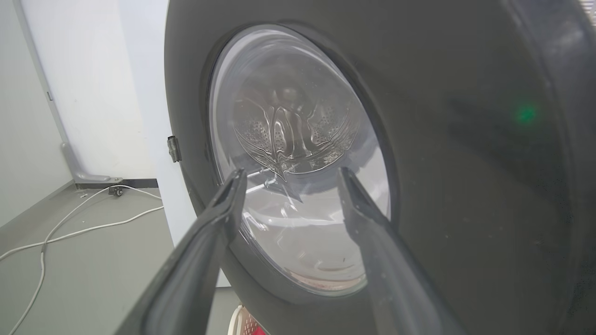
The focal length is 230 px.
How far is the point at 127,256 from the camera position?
2.459 feet

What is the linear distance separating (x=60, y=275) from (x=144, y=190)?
1.605ft

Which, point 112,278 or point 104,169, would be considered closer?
point 112,278

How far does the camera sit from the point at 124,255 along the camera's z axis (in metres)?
0.75

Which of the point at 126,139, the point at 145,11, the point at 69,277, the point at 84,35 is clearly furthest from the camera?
the point at 126,139

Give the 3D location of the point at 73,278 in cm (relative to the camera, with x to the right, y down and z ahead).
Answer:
(-68.3, 36.8, 66.1)

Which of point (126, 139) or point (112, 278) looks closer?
point (112, 278)

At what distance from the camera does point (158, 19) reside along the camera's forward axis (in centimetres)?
35.2

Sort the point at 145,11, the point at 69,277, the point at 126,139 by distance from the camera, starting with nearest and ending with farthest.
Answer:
the point at 145,11 < the point at 69,277 < the point at 126,139

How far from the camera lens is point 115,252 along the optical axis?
0.76 m

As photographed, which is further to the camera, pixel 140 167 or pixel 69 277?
pixel 140 167

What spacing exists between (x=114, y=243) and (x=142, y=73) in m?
0.72

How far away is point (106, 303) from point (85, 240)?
13.27 inches

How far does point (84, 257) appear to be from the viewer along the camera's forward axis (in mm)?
735

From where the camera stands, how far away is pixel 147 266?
713 mm

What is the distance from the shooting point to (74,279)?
2.160ft

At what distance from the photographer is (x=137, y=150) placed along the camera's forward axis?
1033 mm

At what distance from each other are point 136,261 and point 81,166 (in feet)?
2.15

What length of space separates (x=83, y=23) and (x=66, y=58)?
0.16 m

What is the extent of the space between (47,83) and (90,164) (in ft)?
1.23

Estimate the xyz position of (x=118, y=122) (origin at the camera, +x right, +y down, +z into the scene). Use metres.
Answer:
(-0.766, -0.157, 0.970)

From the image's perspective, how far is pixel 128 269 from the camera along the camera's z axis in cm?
70.0

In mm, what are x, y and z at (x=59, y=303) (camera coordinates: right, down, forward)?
(-656, 402, 587)
